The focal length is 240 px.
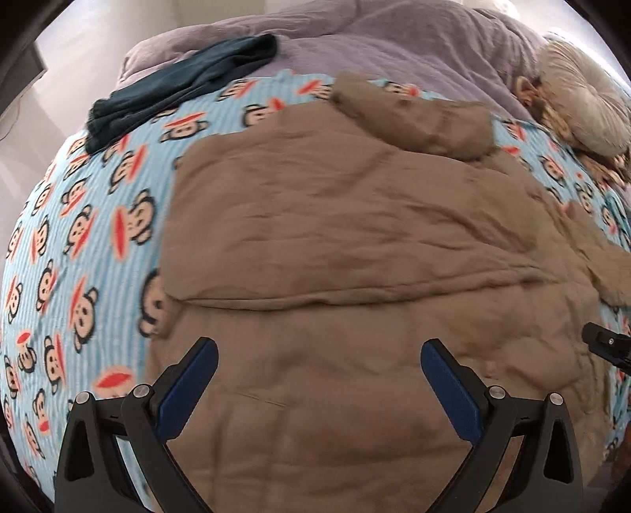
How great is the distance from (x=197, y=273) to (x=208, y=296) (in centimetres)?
1.9

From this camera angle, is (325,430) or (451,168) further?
(451,168)

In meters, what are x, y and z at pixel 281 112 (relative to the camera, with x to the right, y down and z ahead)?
(-0.039, -0.170, 0.224)

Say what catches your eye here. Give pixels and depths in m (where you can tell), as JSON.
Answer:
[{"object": "folded trousers", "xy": [178, 82], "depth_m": 0.304}, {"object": "cushion", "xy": [583, 103]}, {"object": "plain duvet", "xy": [394, 43]}, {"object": "hood", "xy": [413, 117], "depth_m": 0.217}]

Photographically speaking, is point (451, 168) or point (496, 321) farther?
point (451, 168)

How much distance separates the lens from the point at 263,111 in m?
0.280

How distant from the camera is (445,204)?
18.5cm

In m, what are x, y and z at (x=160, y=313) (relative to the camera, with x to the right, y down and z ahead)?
(-0.139, 0.040, 0.180)

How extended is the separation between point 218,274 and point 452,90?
22.50 inches

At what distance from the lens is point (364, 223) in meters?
0.172

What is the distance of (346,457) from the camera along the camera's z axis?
0.118 meters

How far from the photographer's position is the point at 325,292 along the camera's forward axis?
6.30 inches

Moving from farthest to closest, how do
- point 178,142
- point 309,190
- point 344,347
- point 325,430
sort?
point 178,142, point 309,190, point 344,347, point 325,430

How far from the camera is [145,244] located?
20.2 centimetres

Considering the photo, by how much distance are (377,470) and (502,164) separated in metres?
0.359

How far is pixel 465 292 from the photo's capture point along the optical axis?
0.169 metres

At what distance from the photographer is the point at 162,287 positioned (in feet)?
0.525
